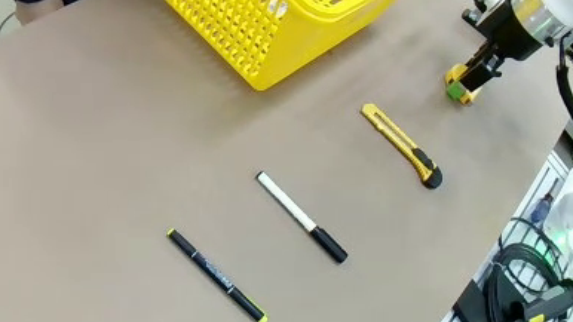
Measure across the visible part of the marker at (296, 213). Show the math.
True span ≈ 13.7 cm
Edges: (257, 173), (343, 260)
Span in the image = √((343 − 257)² + (260 − 173)²) = 122 px
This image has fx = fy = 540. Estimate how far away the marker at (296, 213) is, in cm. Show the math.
Depth = focal length × true span / span in the image = 540 × 13.7 / 122 = 60.6 cm
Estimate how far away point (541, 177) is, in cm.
98.9
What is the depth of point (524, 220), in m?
0.94
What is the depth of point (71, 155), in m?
0.55
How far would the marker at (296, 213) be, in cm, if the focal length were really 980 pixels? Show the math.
Depth = focal length × true span / span in the image = 980 × 13.7 / 122 = 110.0 cm
